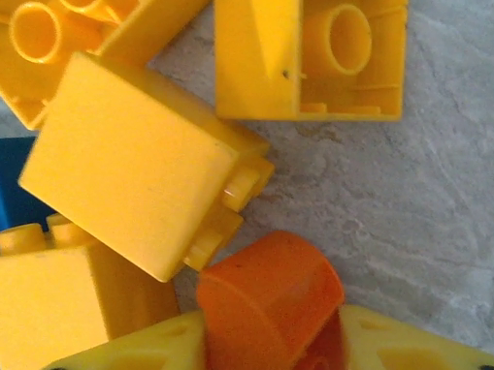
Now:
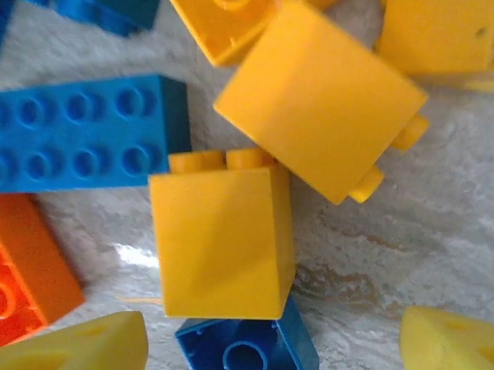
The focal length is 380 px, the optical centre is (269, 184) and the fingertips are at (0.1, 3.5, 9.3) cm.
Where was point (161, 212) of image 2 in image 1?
out of view
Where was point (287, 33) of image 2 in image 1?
[79, 94]
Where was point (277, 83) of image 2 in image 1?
[76, 151]
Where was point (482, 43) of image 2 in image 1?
[288, 86]
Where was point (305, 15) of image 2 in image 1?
[94, 71]
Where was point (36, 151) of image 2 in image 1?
out of view
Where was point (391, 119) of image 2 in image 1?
[200, 182]
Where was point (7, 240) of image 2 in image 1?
out of view
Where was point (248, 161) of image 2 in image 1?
[76, 233]
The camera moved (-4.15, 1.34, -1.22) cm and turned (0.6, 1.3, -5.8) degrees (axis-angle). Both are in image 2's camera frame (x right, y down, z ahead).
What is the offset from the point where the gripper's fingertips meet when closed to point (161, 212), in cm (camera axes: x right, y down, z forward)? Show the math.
Same point in image 1: out of view, so can't triangulate
Estimated depth ~ 9.6 cm
Right of the camera = (x - centre x) * depth / focal length = (161 - 269) * 9.6 / 380 = -2.7 cm
Down from the camera = (y - centre y) * depth / focal length = (212 - 184) * 9.6 / 380 = 0.7 cm
From the fingertips = (right, down, depth) - fingertips = (-2.7, 0.7, 9.6) - (0.1, 3.5, 9.3) = (-2.8, -2.8, 0.3) cm
Is that point where the fingertips would close? no
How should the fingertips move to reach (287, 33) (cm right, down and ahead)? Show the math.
Same point in image 1: (79, 94)
Lens distortion: small
Without the rotation = (79, 94) rotated by (-0.6, -1.3, 5.8) degrees = (79, 78)
Shift in x = 79 - 287 = -208 px
Pixels from centre = 79 - 269 = -190 px
Depth = (focal length * move right - pixels from centre * move ahead) / shift = (380 * (-4.15) - (-190) * (-1.22)) / (-208) = (-1577 - 231.8) / (-208) = -1808.8 / (-208) = 8.7 cm
Right of the camera = (x - centre x) * depth / focal length = (287 - 269) * 8.7 / 380 = 0.4 cm
Down from the camera = (y - centre y) * depth / focal length = (33 - 184) * 8.7 / 380 = -3.5 cm
From the fingertips = (right, down, depth) - fingertips = (0.4, -3.5, 8.7) - (0.1, 3.5, 9.3) = (0.3, -7.0, -0.6) cm
Is that point where the fingertips would close? no
